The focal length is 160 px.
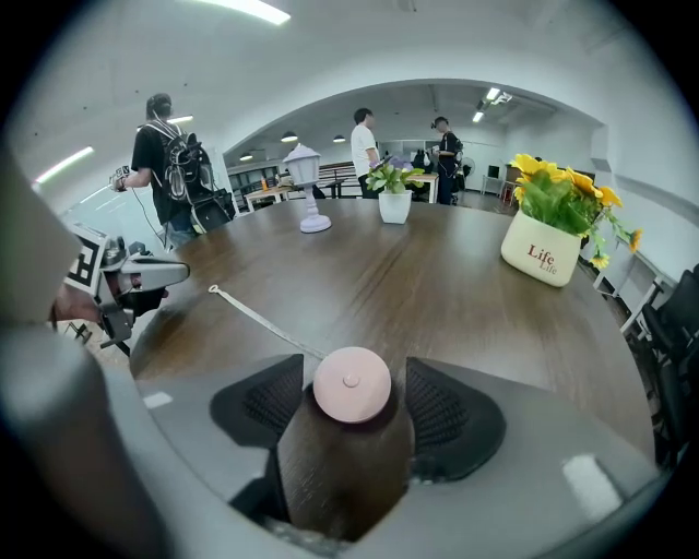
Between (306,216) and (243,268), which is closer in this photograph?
(243,268)

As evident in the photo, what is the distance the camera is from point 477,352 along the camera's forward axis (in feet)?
0.365

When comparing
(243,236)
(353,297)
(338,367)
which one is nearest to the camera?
(338,367)

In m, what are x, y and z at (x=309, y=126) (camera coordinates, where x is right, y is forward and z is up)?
(-1.250, 3.771, 4.447)

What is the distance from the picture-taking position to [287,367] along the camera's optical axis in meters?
0.076

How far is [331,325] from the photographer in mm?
153

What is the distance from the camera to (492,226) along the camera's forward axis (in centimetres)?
33.7

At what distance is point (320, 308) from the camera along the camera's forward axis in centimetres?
17.3

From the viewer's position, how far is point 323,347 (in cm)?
13.3

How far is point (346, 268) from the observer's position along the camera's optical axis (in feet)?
0.766

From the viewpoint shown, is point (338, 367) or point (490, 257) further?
point (490, 257)

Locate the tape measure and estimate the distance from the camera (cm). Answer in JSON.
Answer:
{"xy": [353, 385], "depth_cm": 8.7}

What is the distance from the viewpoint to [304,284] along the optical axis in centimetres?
21.0

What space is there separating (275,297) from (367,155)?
2026mm

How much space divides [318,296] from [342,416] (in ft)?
0.428

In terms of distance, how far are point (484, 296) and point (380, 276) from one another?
13.0cm

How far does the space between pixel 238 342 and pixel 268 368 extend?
107mm

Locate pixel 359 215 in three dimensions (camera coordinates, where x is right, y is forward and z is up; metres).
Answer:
(0.023, 0.449, 0.172)
